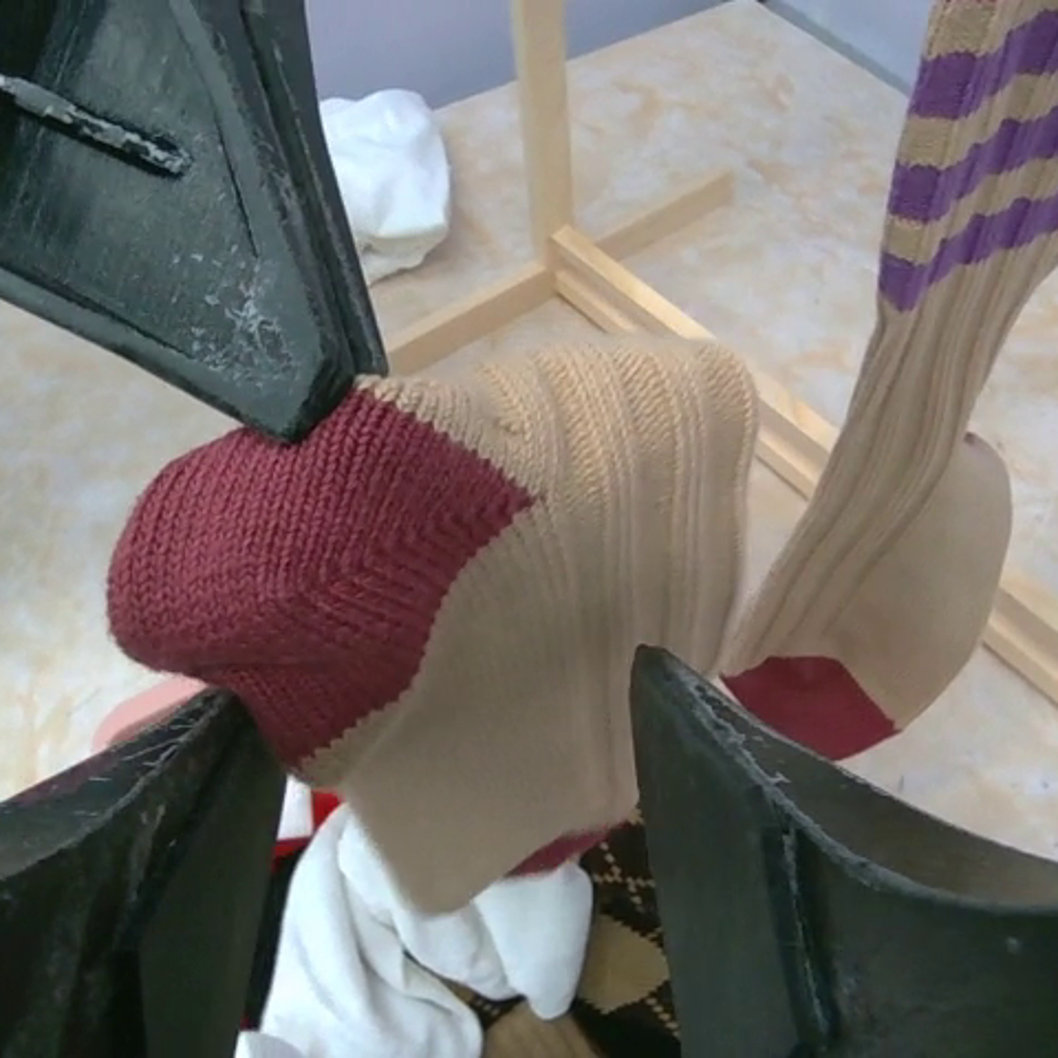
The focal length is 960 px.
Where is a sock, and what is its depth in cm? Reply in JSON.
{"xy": [413, 574], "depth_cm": 11.2}
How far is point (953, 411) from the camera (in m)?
0.236
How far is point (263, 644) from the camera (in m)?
0.109
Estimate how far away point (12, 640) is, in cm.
48.0
